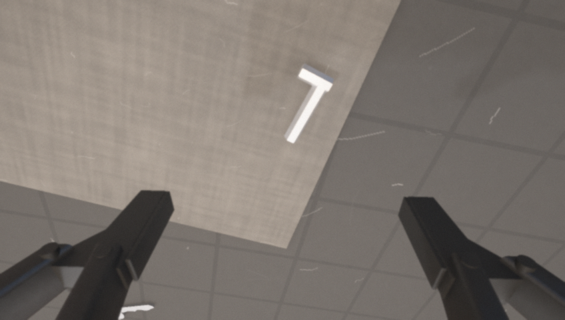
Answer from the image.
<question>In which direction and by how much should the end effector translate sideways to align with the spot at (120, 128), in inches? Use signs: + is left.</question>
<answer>3.5</answer>
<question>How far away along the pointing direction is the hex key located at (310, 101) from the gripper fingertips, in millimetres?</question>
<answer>45</answer>
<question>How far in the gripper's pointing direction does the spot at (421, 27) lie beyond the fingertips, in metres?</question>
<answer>0.054</answer>
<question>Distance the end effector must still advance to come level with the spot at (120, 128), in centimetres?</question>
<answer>5.2</answer>
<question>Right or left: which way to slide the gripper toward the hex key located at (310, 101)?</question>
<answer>right</answer>
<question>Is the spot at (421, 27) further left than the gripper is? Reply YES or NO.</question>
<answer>NO</answer>
